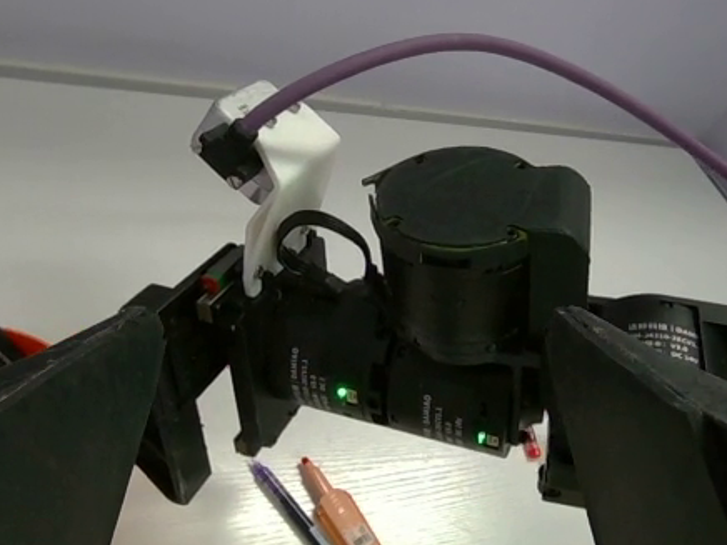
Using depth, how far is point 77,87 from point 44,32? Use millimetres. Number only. 65
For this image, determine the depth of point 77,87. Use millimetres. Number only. 625
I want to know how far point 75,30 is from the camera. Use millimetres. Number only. 632
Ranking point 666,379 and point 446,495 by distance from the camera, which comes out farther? point 446,495
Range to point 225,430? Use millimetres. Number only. 464
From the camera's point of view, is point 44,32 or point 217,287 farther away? point 44,32
